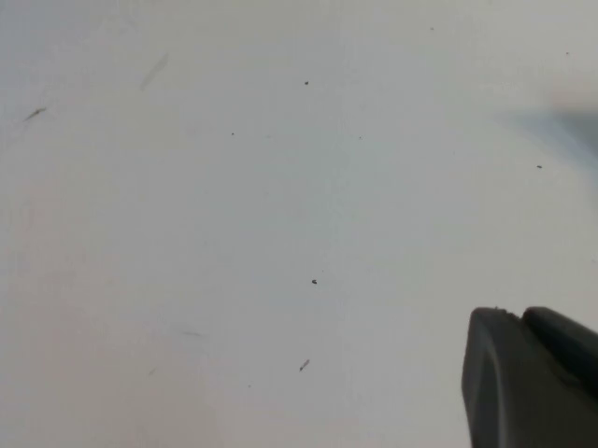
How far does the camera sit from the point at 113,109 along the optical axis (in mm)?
465

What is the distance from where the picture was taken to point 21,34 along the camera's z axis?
580 millimetres

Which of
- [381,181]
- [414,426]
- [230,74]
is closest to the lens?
[414,426]

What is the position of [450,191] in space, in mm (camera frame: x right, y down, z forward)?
(101, -26, 367)

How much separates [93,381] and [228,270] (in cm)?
9.4

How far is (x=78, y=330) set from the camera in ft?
1.035

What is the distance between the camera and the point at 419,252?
0.333 meters

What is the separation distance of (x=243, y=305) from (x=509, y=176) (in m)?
0.195

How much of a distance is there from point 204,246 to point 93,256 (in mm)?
69

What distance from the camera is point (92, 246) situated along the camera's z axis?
0.358 meters

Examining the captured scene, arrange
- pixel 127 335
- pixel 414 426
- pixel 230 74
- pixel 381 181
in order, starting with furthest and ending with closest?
pixel 230 74, pixel 381 181, pixel 127 335, pixel 414 426

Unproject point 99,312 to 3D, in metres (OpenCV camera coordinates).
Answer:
(-0.112, 0.046, 0.323)

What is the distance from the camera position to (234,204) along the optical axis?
14.76 inches

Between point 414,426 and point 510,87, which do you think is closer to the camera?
point 414,426

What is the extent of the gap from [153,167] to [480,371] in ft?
1.132

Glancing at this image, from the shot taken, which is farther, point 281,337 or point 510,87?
point 510,87

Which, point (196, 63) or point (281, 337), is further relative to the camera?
point (196, 63)

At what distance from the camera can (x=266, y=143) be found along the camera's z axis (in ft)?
1.375

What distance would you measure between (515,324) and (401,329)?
0.199 meters

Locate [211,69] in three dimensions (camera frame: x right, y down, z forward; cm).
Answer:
(-7.4, -14.4, 50.1)

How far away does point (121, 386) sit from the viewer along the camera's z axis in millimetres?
288

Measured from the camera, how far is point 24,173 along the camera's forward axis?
1.354 ft

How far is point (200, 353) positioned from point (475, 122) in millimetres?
262
